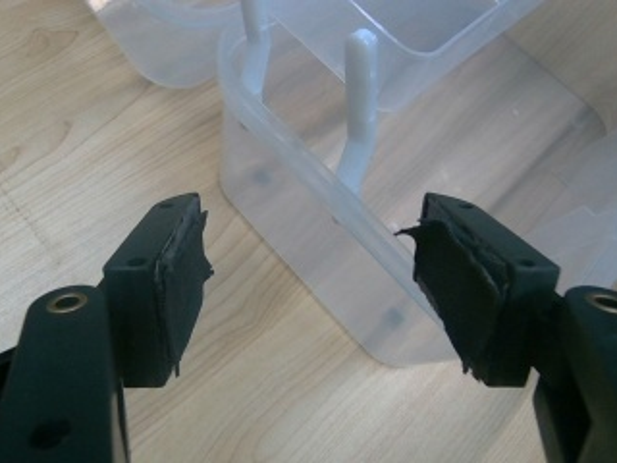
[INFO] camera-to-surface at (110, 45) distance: 0.285 metres
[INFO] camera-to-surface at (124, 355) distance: 0.078 metres
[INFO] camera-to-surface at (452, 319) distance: 0.096 metres
